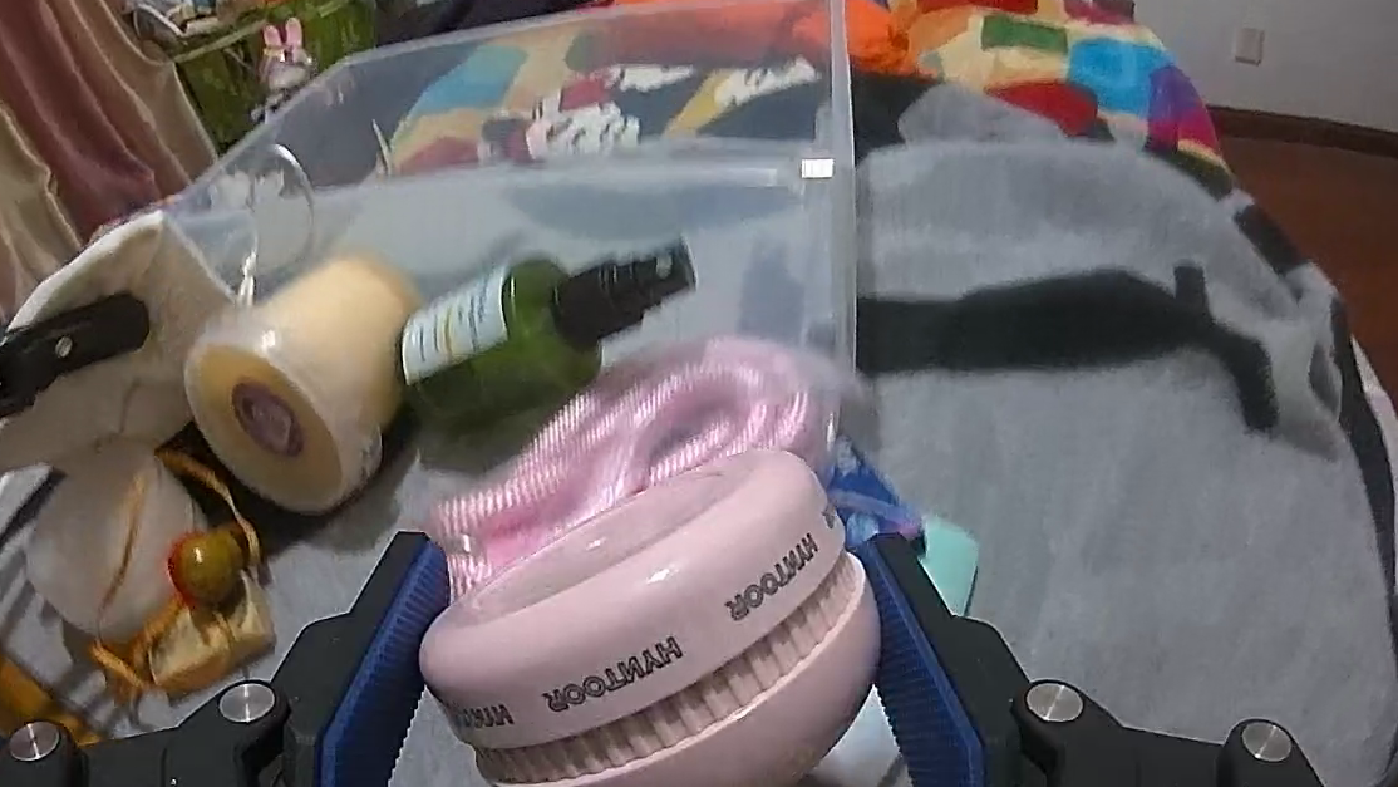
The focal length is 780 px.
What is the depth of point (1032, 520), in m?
0.189
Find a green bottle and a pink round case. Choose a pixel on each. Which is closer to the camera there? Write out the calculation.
Green bottle: at (506, 345), depth: about 21.2 cm
Pink round case: at (680, 658), depth: about 7.7 cm
Depths: 7.7 < 21.2
Answer: pink round case
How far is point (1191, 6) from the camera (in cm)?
142.2
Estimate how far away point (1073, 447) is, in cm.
20.3
